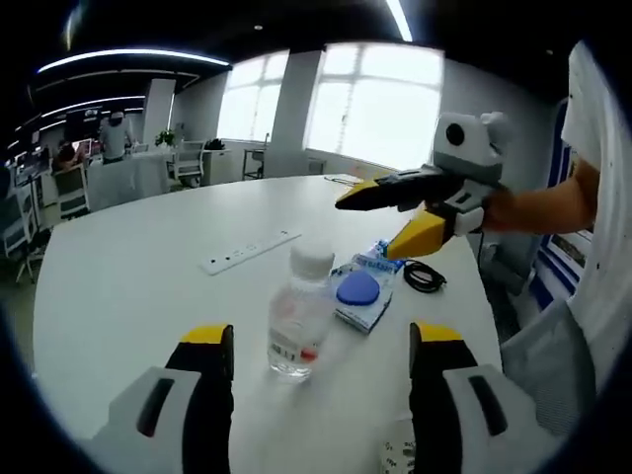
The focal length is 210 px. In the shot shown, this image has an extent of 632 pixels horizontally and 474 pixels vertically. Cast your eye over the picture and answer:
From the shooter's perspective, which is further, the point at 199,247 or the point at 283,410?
the point at 199,247

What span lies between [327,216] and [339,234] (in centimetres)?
15.0

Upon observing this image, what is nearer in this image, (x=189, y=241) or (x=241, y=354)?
(x=241, y=354)

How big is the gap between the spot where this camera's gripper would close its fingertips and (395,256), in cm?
6.4

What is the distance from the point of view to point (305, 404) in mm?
175

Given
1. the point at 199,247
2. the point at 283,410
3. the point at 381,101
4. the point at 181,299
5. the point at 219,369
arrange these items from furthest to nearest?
the point at 381,101
the point at 199,247
the point at 181,299
the point at 283,410
the point at 219,369

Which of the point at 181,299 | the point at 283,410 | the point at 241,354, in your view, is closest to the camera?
the point at 283,410

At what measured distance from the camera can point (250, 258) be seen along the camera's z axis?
1.396ft

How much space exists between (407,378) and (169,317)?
354 mm

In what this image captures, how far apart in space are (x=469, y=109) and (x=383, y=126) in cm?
113.7

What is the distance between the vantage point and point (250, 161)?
10.121 ft

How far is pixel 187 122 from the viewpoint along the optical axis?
427.0 centimetres

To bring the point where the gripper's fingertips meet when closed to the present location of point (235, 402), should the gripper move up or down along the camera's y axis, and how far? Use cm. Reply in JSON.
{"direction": "down", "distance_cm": 13.3}

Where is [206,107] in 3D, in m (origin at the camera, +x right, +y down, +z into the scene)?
(-2.766, -3.074, 3.749)

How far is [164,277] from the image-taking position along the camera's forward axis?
29.6 cm

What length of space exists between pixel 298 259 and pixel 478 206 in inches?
5.99

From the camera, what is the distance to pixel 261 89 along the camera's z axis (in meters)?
2.97

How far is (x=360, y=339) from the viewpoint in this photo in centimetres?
28.2

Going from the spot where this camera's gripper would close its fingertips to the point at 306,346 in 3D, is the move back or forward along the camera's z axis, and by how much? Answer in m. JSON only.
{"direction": "forward", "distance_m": 0.036}

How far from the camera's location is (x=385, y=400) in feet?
0.61

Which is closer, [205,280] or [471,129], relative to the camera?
[471,129]

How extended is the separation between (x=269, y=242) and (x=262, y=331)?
0.27 m

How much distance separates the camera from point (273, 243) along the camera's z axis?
1.658ft

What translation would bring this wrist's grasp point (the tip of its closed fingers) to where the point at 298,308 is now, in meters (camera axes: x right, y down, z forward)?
(-0.015, 0.006, 0.026)

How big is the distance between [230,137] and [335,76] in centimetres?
245.0

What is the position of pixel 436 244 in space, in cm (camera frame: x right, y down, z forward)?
(8.6, 0.7, 13.7)

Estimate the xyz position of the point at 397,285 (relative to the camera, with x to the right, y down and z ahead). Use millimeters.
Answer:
(169, 114, 431)
